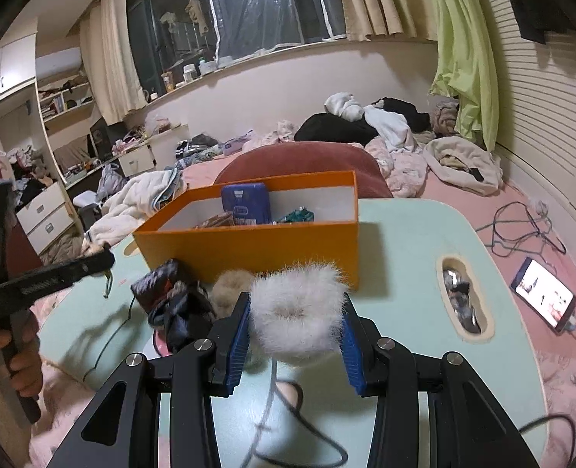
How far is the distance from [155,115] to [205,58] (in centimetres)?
61.9

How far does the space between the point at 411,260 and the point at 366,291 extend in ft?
0.207

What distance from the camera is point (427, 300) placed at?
0.164m

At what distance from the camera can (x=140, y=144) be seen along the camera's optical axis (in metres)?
1.351

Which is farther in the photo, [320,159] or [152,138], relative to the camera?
[152,138]

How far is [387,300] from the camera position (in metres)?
0.177

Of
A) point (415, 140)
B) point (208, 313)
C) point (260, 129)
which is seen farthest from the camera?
point (260, 129)

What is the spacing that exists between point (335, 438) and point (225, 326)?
94 millimetres

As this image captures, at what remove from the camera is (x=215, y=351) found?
2.84 inches

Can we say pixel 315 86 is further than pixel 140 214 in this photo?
Yes

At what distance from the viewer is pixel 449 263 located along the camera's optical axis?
0.643ft

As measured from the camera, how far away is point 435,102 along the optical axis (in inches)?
38.93

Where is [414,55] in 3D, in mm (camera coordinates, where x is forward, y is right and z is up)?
(885, 686, 989)

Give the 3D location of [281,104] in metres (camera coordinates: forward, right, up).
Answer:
(1.304, -0.043, 0.793)

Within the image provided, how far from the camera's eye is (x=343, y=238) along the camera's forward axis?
163 mm

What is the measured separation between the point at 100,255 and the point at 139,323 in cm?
8.1

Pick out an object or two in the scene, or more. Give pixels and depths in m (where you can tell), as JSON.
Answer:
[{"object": "white fluffy scrunchie", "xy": [297, 312], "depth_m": 0.103}, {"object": "tan fluffy ball", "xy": [231, 285], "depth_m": 0.177}, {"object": "orange box", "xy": [254, 243], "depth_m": 0.179}, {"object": "blue case", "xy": [245, 204], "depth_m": 0.281}, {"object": "lit phone", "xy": [545, 293]}]

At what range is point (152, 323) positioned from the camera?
0.168 metres
